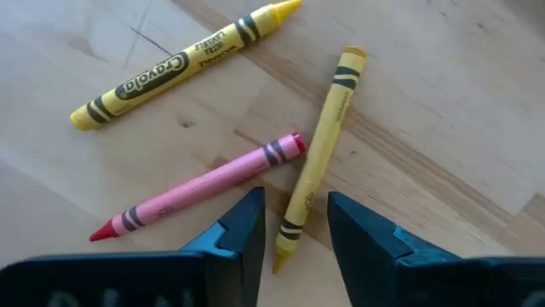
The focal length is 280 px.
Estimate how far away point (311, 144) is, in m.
0.105
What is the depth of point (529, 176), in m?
0.111
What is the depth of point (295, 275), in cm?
11.5
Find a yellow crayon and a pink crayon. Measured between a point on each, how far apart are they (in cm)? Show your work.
Yellow crayon: pixel (317, 158), depth ≈ 10.4 cm
Pink crayon: pixel (197, 189), depth ≈ 10.3 cm
Offset across the image ≈ 4.6 cm
Depth offset = 10.4 - 10.3 = 0.1 cm
Total distance = √(offset across the image² + depth offset²) = √(4.6² + 0.1²) = 4.6 cm
